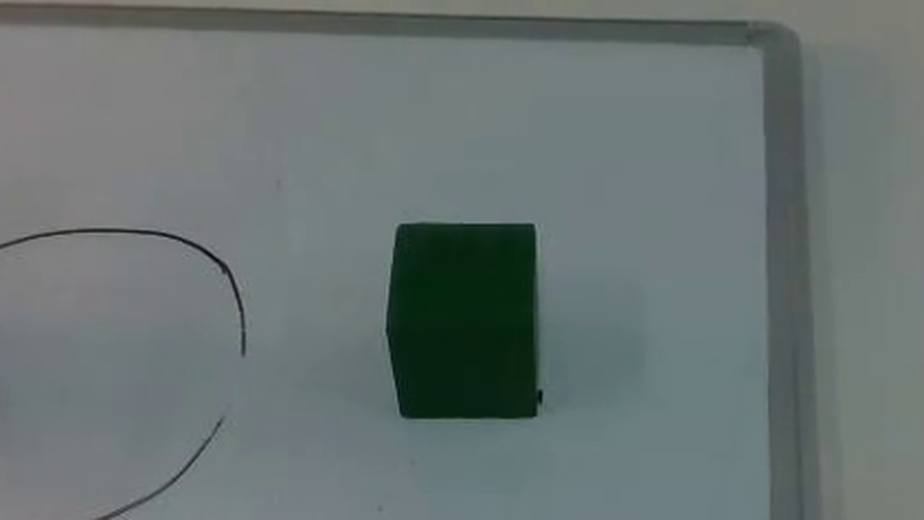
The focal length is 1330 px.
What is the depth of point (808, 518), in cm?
44.0
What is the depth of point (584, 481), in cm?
45.1
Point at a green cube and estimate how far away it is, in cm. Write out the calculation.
Pixel: (464, 286)
Endpoints: (463, 224), (463, 417)
Apparent size = 417 - 224 = 193 px
Physical size ≈ 6.7 cm
Distance from the camera = focal length × physical size / apparent size = 1330 × 6.7 / 193 = 46.2 cm
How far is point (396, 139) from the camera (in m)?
0.567
